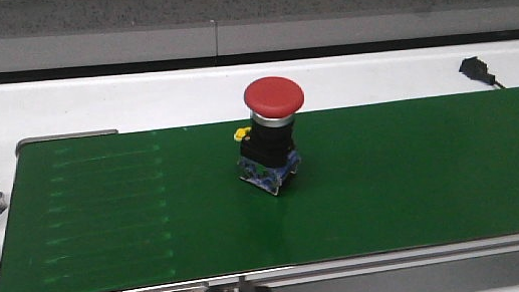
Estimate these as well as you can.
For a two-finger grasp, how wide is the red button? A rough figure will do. approximately 4 centimetres
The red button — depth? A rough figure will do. approximately 30 centimetres
